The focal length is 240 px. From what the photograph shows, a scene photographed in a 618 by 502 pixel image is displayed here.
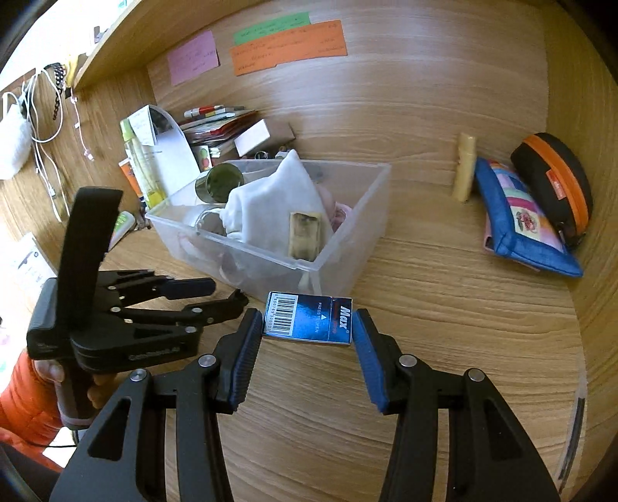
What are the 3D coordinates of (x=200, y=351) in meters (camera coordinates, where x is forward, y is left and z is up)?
(0.186, 0.093, -0.084)

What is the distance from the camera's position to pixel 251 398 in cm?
15.1

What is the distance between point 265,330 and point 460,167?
318 millimetres

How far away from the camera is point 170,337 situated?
116 mm

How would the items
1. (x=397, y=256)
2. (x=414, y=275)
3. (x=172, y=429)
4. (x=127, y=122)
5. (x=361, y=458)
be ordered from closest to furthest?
(x=361, y=458) < (x=172, y=429) < (x=414, y=275) < (x=397, y=256) < (x=127, y=122)

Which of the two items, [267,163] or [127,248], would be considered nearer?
[267,163]

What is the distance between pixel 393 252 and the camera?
9.47 inches

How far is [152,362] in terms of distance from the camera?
108 mm

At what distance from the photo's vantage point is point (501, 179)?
199 millimetres

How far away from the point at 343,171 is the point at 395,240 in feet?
0.315

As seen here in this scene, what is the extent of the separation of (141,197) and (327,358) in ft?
1.729

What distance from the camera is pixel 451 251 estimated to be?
226 mm

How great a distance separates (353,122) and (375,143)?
0.048m

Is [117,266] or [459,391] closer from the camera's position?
[459,391]

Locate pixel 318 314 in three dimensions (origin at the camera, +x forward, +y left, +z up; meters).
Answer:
(0.125, -0.007, -0.030)

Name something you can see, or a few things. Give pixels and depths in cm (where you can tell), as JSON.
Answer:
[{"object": "blue pouch", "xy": [518, 220]}, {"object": "cream tube", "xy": [466, 166], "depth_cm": 25.0}, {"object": "orange sleeve", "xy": [23, 406]}, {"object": "clear plastic bin", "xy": [270, 255]}, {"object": "blue staple box", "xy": [307, 323], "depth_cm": 12.2}]

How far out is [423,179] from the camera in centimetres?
33.8

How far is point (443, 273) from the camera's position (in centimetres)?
20.7
